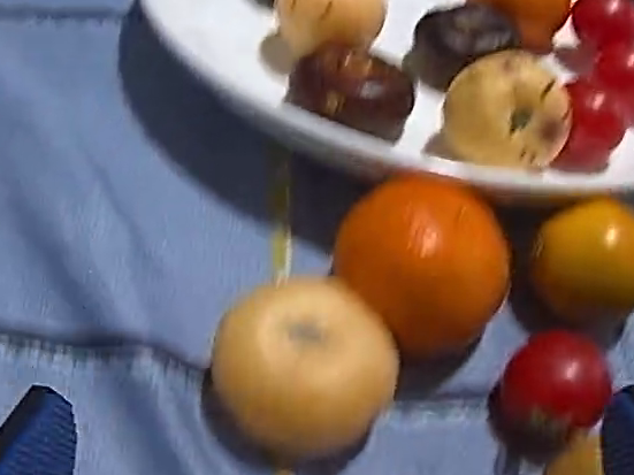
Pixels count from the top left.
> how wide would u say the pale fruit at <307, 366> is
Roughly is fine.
Best guess: 4 centimetres.
